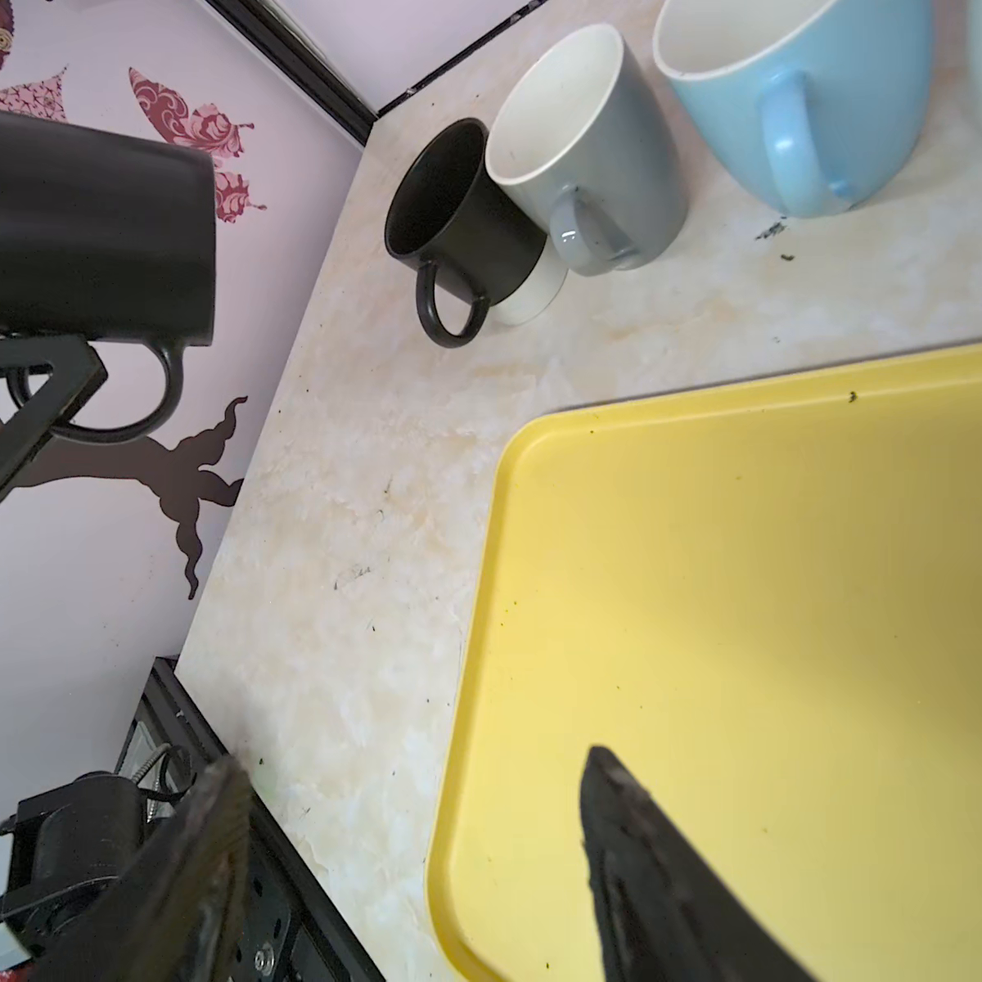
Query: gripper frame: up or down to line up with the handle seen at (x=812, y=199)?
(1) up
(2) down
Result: 1
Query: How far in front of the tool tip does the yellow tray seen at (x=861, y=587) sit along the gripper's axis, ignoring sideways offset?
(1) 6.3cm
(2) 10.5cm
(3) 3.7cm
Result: 2
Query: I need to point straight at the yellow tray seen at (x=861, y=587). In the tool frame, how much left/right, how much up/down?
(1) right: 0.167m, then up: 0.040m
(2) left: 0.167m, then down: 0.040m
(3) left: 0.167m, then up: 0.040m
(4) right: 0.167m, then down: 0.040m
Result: 4
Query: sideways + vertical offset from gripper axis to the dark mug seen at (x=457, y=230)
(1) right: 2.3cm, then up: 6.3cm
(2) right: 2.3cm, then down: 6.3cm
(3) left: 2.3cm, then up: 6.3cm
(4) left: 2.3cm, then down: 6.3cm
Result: 1
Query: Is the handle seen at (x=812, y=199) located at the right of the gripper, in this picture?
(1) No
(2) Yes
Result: 2
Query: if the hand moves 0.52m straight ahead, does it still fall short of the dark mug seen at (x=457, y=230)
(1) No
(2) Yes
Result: 1
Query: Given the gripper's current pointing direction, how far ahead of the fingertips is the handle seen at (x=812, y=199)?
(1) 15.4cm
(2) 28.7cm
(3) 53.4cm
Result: 1
